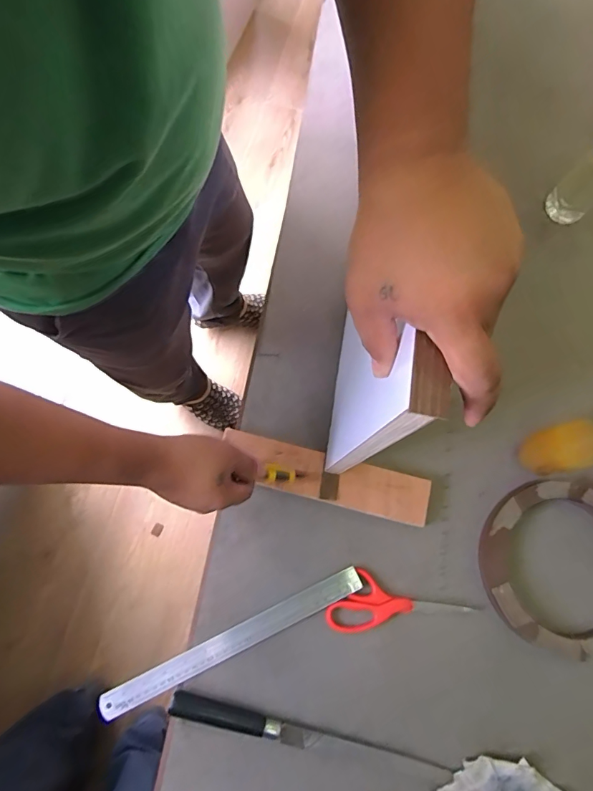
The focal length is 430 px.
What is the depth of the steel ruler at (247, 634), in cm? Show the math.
Edge pixels: (99, 711), (359, 577)
Actual span parallel to the image plane ≈ 35.1 cm
Span in the image = √((359 − 99)² + (711 − 577)²) = 292 px
Depth = focal length × actual span / span in the image = 430 × 35.1 / 292 = 51.7 cm
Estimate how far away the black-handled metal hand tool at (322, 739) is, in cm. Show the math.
Edge pixels: (170, 701), (450, 772)
Actual span parallel to the image plane ≈ 32.1 cm
Span in the image = √((450 − 170)² + (772 − 701)²) = 289 px
Depth = focal length × actual span / span in the image = 430 × 32.1 / 289 = 47.8 cm
